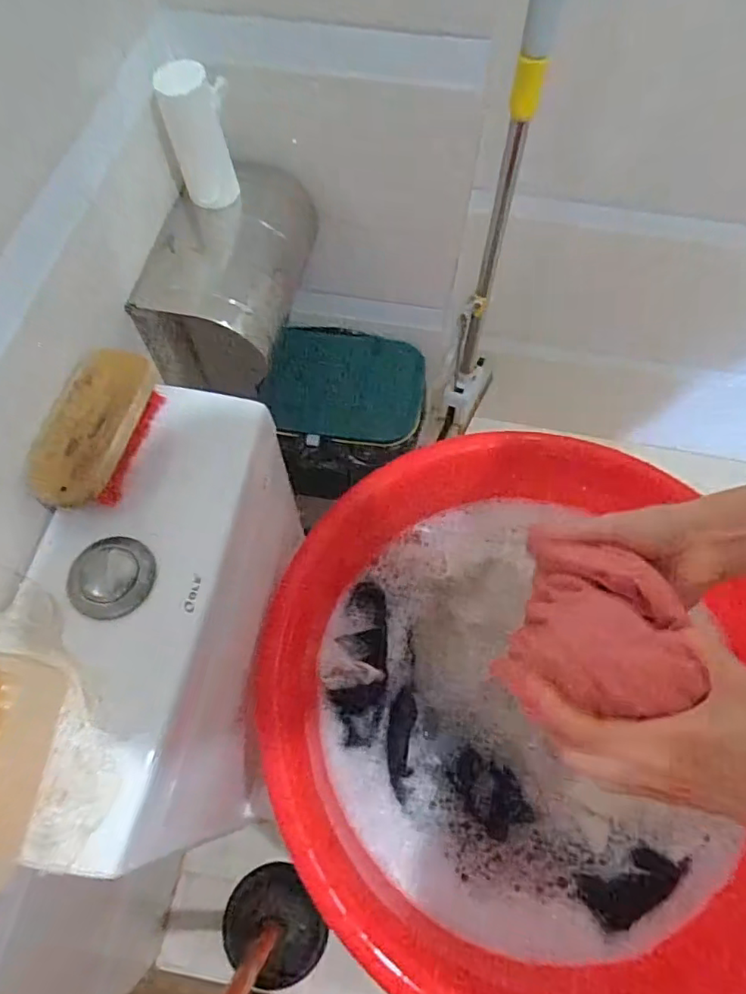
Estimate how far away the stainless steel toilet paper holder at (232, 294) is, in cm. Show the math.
Edge pixels: (265, 164), (180, 387)
Real size across the line of sight: about 23.7 cm
Size in the image = sqrt((265 - 180)^2 + (387 - 164)^2) = 239 px
Focal length: about 570 px
Depth = focal length * real size / size in the image = 570 * 23.7 / 239 = 56.5 cm
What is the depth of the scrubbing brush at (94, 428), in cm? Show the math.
Edge pixels: (127, 351), (56, 509)
Real size across the line of sight: about 13.0 cm
Size in the image = sqrt((127 - 56)^2 + (509 - 351)^2) = 173 px
Depth = focal length * real size / size in the image = 570 * 13.0 / 173 = 42.8 cm
